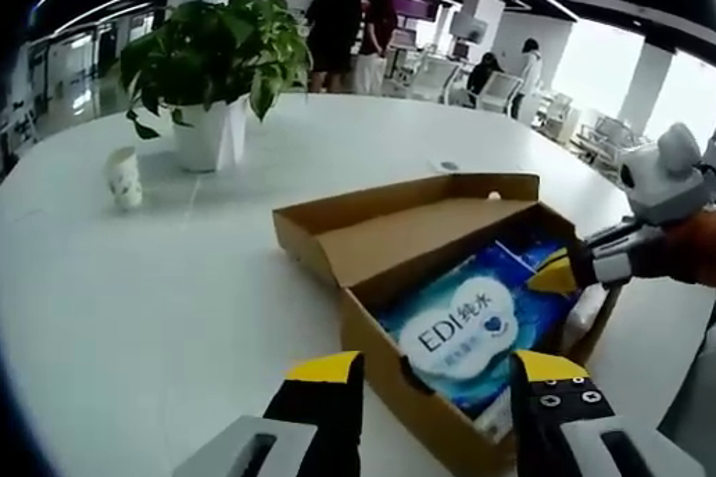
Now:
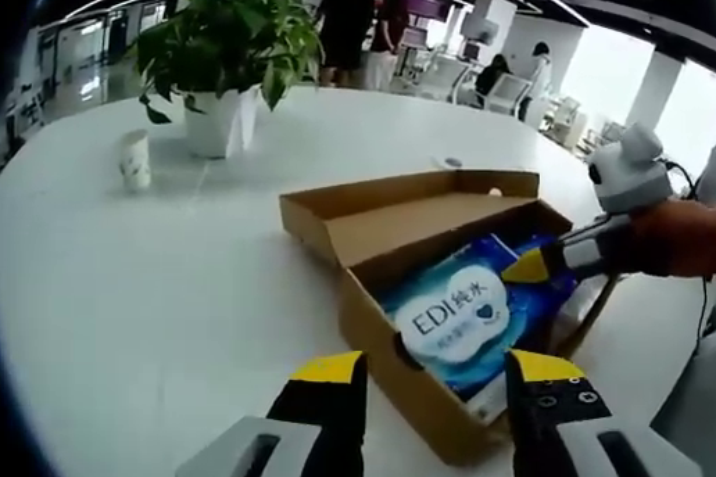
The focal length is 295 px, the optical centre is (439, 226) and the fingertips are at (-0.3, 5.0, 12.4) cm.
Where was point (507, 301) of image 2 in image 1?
[515, 312]
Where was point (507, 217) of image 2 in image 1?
[509, 222]
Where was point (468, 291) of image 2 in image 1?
[474, 304]
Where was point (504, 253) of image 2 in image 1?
[512, 261]
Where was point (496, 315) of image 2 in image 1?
[504, 327]
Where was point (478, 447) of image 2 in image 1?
[489, 465]
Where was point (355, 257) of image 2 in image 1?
[354, 276]
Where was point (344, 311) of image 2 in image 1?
[345, 331]
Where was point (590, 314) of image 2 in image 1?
[597, 320]
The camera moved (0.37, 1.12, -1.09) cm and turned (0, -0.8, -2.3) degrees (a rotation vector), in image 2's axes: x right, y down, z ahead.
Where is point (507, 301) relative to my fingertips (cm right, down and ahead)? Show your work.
Match in image 1: (515, 312)
Lens distortion: too large to triangulate
Estimated depth: about 24.7 cm
Right of the camera: about 6.0 cm
Down from the camera: about 6.6 cm
From the fingertips = (right, down, depth) - fingertips = (6.0, 6.6, 24.7) - (-0.3, 5.0, 12.4) = (6.3, 1.6, 12.3) cm
Between the fingers? no
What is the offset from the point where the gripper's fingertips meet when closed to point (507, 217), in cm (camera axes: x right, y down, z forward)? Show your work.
Match in image 1: (509, 222)
Lens distortion: small
With the camera's turn undone = (509, 222) rotated by (0, 0.8, 2.3) degrees = (513, 225)
Parallax in y = 225 - 217 = 8 px, too small to triangulate
Estimated depth: about 34.6 cm
Right of the camera: about 8.1 cm
Down from the camera: about -1.2 cm
From the fingertips = (right, down, depth) - fingertips = (8.1, -1.2, 34.6) - (-0.3, 5.0, 12.4) = (8.4, -6.2, 22.2) cm
Between the fingers? no
